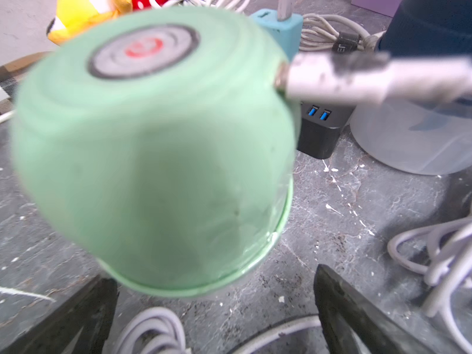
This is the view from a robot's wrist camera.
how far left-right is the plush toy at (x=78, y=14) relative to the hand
19 cm to the left to line up with the plush toy at (x=78, y=14).
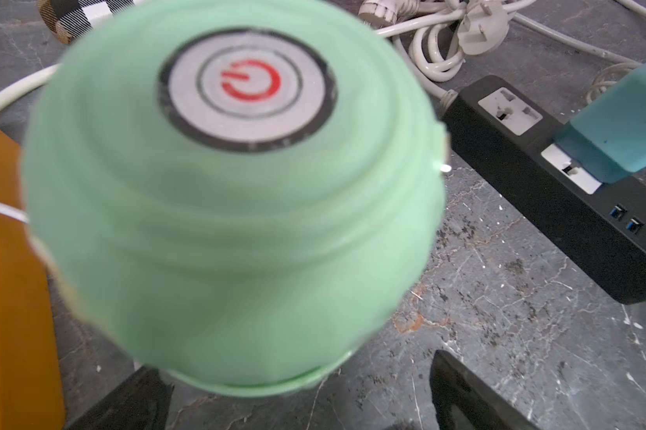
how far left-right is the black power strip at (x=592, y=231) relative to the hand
17 cm to the right to line up with the black power strip at (x=592, y=231).
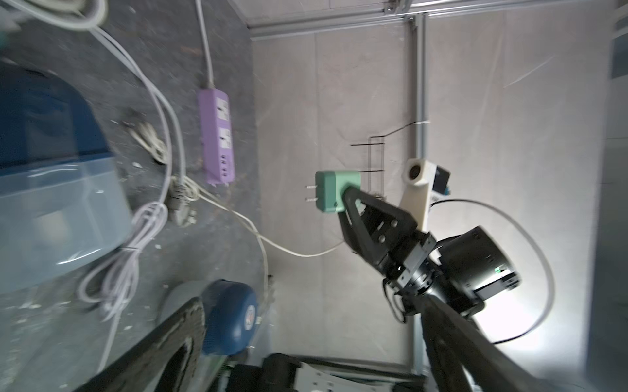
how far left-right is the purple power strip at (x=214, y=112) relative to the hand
17 cm to the left to line up with the purple power strip at (x=214, y=112).
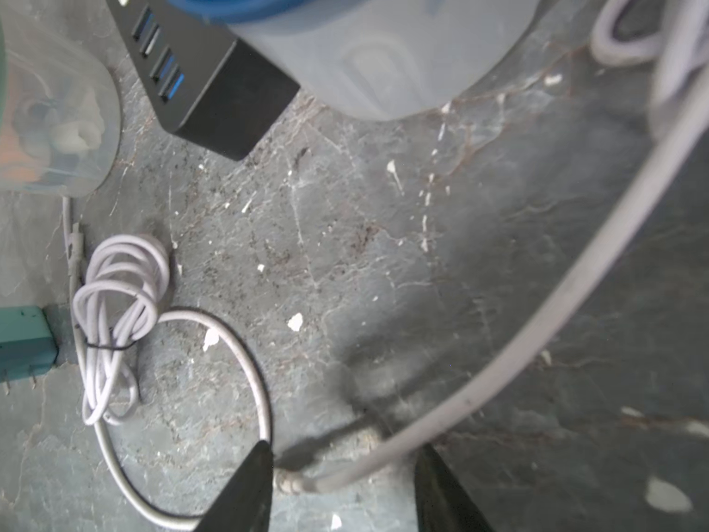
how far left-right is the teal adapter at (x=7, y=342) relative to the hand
23 cm to the left to line up with the teal adapter at (x=7, y=342).
